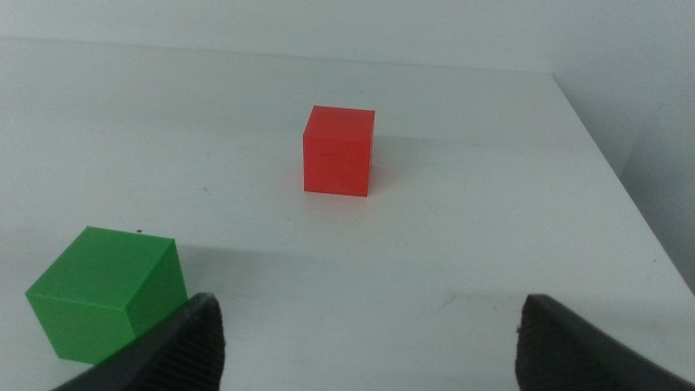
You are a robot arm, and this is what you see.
With sorted(objs, key=lambda o: o.x), would the green cube at pixel (106, 291) appear before or after a detection at the image's centre column?
before
Someone faces the lens and wants the red cube at pixel (338, 150). Starting from the green cube at pixel (106, 291), which way should they reach, their left or right?
left
